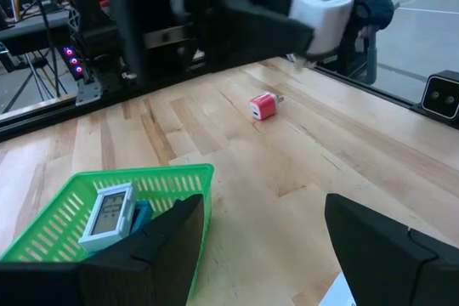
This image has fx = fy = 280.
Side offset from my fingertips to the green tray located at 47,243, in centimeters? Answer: 17.8 centimetres left.
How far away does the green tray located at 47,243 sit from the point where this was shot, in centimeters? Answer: 23.5 centimetres from the camera.
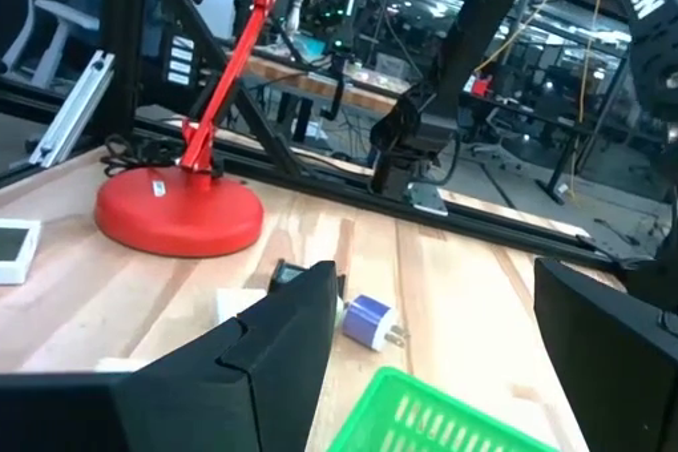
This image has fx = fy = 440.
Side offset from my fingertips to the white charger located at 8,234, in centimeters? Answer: 29.7 centimetres left.
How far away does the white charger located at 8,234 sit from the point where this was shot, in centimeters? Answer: 31.1 centimetres from the camera.
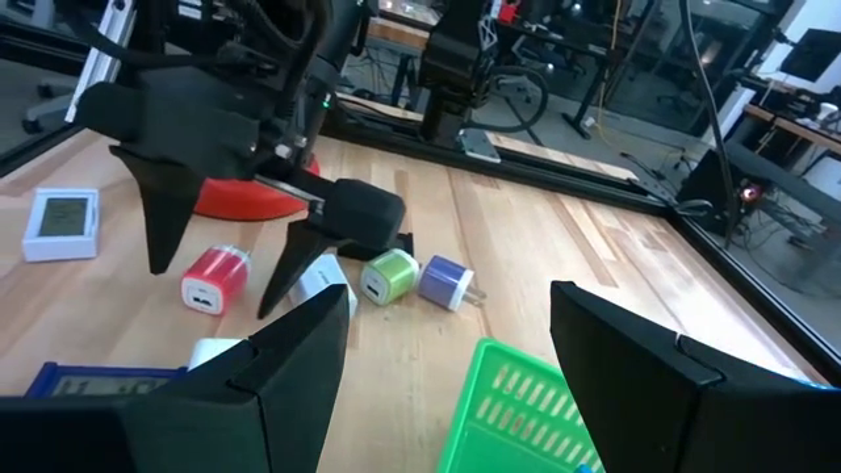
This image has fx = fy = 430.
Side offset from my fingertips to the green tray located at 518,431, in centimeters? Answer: 4.7 centimetres right.
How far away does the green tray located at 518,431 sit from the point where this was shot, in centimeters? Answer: 24.5 centimetres from the camera.
